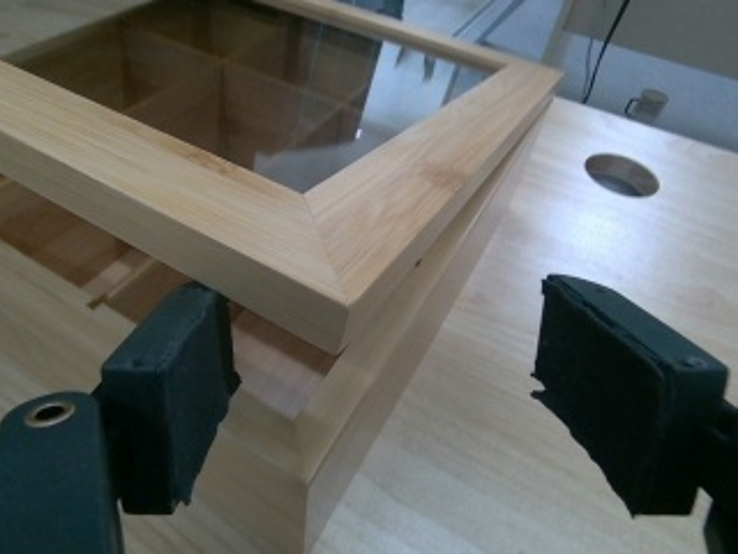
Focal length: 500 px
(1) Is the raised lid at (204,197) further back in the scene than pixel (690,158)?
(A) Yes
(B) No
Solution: (B) No
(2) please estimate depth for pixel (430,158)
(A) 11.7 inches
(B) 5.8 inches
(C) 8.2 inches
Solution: (B) 5.8 inches
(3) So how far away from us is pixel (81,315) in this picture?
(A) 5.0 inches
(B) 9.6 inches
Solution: (A) 5.0 inches
